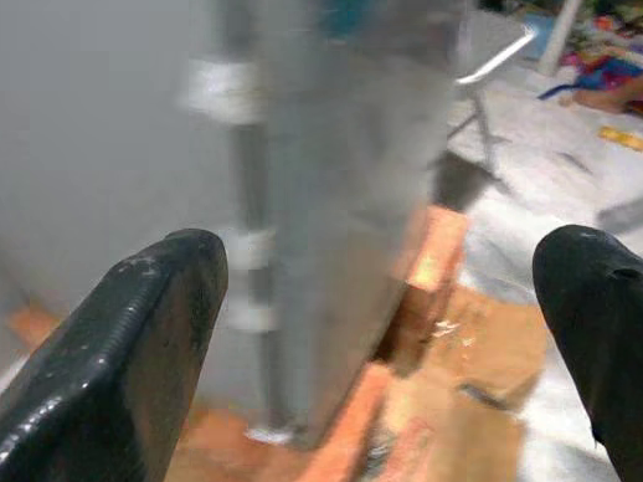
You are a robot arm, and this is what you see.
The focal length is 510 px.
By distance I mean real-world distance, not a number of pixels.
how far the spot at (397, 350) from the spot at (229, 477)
about 40.4 cm

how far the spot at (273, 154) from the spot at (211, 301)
about 20.4 cm

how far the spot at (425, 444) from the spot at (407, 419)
about 4.7 cm

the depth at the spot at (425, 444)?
about 81.0 cm

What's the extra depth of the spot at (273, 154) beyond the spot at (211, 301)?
about 19.4 cm

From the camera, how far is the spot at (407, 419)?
about 83.5 cm

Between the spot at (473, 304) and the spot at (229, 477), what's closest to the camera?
the spot at (229, 477)

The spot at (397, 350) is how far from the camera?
about 92.1 cm

